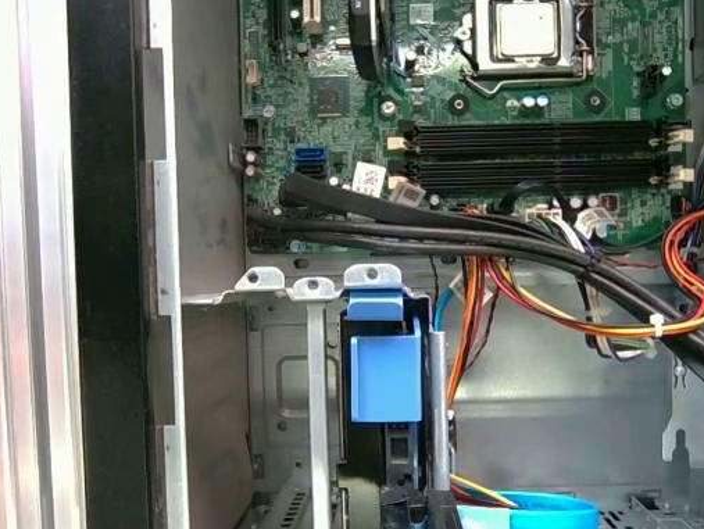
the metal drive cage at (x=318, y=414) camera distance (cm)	17.0
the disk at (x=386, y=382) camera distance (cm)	16.4
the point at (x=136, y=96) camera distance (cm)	15.8
